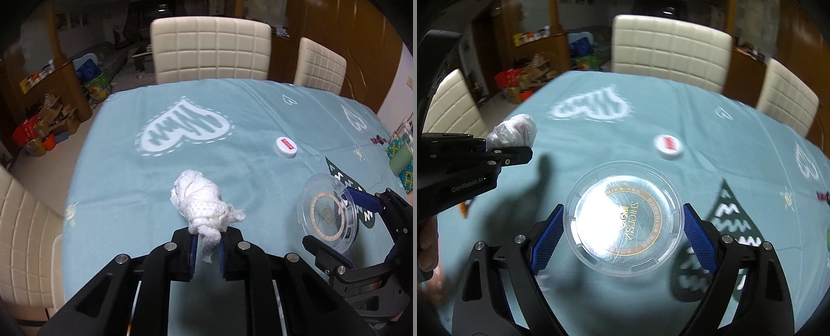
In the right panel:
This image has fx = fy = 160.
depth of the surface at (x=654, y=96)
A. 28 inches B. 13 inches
B
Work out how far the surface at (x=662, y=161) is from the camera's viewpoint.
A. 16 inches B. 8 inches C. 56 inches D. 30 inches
B
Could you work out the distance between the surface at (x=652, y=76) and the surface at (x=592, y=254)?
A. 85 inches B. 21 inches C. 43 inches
B
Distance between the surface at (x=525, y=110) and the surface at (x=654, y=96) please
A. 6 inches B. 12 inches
B
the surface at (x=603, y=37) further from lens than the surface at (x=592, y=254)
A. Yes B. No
A
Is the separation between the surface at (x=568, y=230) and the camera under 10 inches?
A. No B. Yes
B
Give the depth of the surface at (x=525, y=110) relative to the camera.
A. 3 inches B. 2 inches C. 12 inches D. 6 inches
C
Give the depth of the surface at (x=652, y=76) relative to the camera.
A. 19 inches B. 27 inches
A
